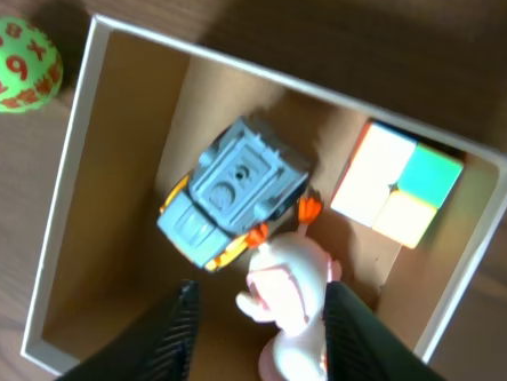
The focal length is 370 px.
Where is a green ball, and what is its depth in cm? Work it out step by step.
Location: (5, 61)
Endpoints: (5, 16), (5, 111)
Span in pixels = 111 - 16 = 95 px
True span ≈ 6.2 cm
Depth = focal length * true span / span in pixels = 370 * 6.2 / 95 = 24.1 cm
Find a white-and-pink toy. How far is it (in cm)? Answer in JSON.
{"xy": [291, 271], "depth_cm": 21.9}
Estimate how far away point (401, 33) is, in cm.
22.8
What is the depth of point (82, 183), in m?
0.20
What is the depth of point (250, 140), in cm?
18.9
